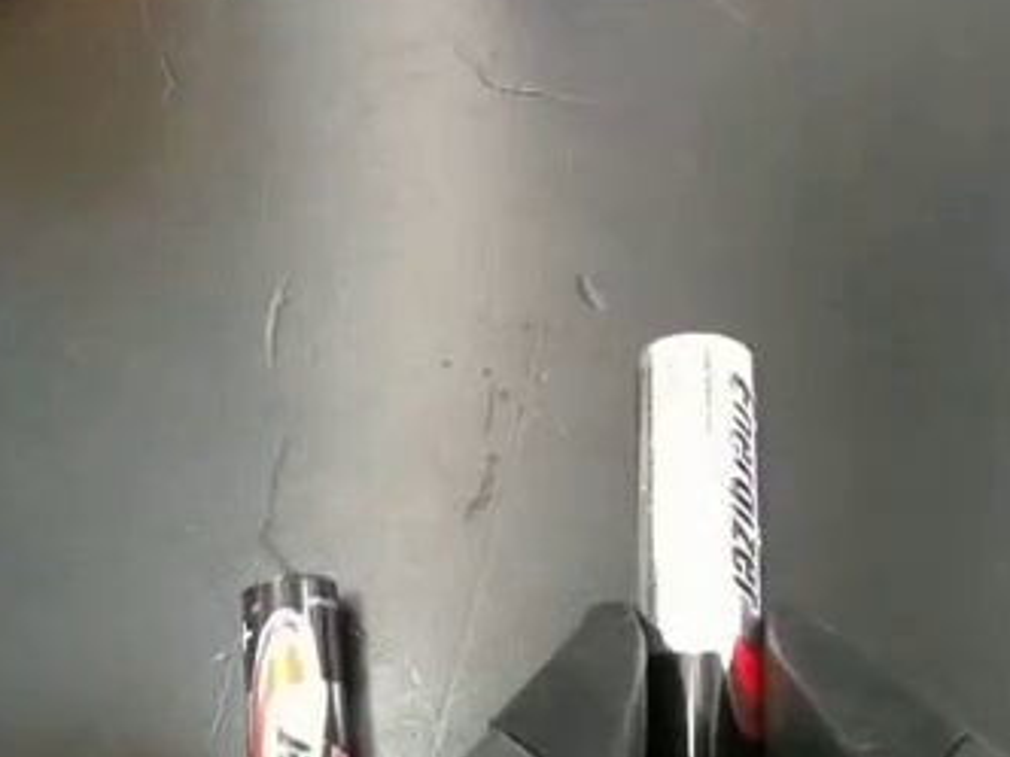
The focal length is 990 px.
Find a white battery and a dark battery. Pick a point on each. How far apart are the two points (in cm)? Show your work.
White battery: at (698, 539), depth ≈ 10.2 cm
Dark battery: at (299, 712), depth ≈ 9.6 cm
Difference across the image ≈ 4.3 cm
Depth difference = 10.2 − 9.6 = 0.6 cm
Straight-line distance = √(difference across the image² + depth difference²) = √(4.3² + 0.6²) = 4.3 cm
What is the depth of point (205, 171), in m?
0.13
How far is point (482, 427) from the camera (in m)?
0.12
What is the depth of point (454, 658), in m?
0.10
